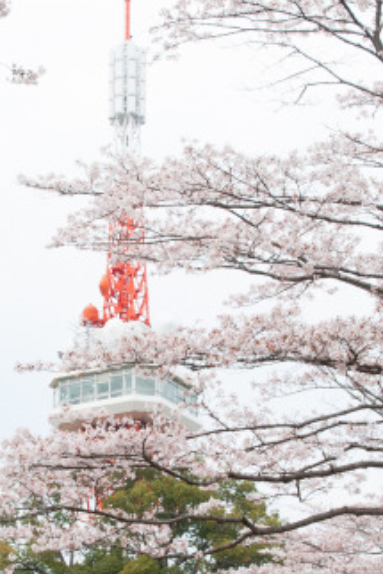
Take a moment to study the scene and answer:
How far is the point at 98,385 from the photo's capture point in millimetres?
54901

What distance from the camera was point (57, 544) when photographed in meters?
13.9

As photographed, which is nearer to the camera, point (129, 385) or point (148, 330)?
point (148, 330)

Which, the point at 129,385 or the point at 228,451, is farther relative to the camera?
the point at 129,385

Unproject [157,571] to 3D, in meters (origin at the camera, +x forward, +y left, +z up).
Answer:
(33.36, 1.06, -8.93)

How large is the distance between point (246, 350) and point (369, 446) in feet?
4.60

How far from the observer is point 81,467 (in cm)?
962

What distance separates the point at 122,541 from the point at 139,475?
0.75 metres

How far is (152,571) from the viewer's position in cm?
3330

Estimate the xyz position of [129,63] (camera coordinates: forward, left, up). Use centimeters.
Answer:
(5950, 337, 1202)

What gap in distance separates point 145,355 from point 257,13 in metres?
3.43

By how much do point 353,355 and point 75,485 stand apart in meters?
3.05

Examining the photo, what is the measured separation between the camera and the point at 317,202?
32.7ft

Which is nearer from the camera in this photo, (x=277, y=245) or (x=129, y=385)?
(x=277, y=245)

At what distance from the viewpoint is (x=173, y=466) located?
10015mm

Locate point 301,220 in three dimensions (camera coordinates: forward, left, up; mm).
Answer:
(9953, -1009, 603)

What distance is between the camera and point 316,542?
14.2 metres

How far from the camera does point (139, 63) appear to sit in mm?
59949

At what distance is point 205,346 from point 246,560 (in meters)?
21.9

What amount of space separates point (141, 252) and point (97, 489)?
2310 mm

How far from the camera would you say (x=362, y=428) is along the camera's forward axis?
9634mm
